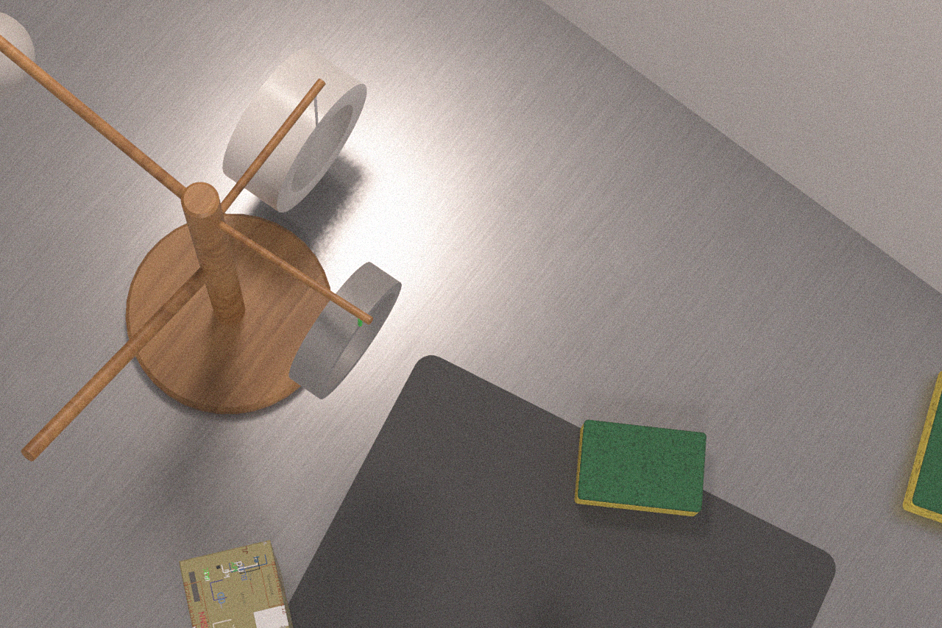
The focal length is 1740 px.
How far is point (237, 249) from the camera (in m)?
1.323
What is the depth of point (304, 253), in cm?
132.6
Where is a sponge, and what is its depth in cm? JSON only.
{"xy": [640, 468], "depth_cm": 128.6}
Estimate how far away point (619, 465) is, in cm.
128.5
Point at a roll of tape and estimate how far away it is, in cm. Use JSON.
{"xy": [291, 149], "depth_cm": 120.6}
